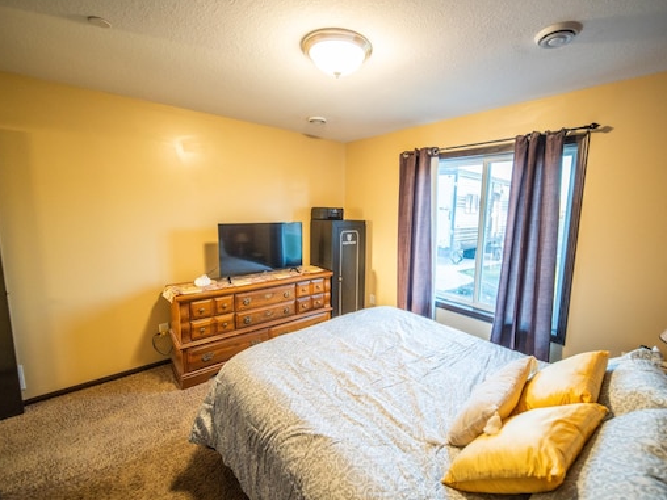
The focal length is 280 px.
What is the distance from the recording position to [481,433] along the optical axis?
1063 mm

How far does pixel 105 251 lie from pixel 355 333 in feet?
7.50

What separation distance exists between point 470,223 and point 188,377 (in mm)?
3007

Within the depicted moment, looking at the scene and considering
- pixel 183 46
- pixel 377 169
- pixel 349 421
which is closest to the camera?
pixel 349 421

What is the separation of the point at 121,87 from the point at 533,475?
11.1 ft

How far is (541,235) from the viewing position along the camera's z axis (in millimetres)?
2094

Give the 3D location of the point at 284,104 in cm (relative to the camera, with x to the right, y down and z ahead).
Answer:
(-41, -132, 258)

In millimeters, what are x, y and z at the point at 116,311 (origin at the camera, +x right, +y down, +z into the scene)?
(-1912, 545, 2803)

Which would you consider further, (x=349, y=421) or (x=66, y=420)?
(x=66, y=420)

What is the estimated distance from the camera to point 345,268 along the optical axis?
360 cm

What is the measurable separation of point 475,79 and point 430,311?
2225mm

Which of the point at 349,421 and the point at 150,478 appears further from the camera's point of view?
the point at 150,478

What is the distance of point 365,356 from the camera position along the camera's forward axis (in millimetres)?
1787

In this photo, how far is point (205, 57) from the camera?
183 cm

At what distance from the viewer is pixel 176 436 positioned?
83.8 inches

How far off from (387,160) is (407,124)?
518mm

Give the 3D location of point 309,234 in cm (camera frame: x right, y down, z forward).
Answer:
(-28, -22, 385)

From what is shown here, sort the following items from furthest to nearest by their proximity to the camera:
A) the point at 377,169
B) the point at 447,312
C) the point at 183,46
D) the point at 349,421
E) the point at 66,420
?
1. the point at 377,169
2. the point at 447,312
3. the point at 66,420
4. the point at 183,46
5. the point at 349,421

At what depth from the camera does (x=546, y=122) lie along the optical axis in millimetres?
2095

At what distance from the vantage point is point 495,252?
261 cm

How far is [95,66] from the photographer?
2.06 m

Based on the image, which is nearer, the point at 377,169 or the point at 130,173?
the point at 130,173

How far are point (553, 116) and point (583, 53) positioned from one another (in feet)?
2.22
